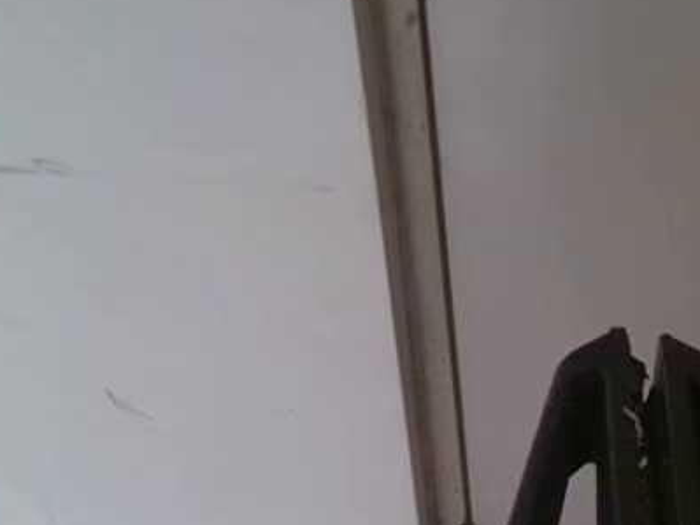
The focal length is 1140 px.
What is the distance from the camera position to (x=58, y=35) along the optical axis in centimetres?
75.7

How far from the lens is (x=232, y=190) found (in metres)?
0.782

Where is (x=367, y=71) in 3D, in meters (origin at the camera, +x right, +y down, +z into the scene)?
(0.014, -0.111, 0.712)

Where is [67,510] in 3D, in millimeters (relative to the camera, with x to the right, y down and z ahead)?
(-240, 216, 1025)

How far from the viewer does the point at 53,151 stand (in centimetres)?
80.7

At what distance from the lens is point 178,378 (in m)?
0.895

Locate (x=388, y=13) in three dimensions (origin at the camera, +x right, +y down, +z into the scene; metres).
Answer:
(0.026, -0.145, 0.712)

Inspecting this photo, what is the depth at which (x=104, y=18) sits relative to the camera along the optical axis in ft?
2.431

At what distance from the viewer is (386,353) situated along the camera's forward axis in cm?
82.0

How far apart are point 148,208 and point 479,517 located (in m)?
0.355

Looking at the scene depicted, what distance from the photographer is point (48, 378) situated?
3.068 feet

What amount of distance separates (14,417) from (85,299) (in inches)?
6.28

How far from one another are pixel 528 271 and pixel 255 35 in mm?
230

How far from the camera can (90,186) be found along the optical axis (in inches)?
32.10

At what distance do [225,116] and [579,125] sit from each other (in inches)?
8.61

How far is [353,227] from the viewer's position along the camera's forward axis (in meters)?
0.769

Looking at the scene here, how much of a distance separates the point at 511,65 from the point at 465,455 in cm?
32.7
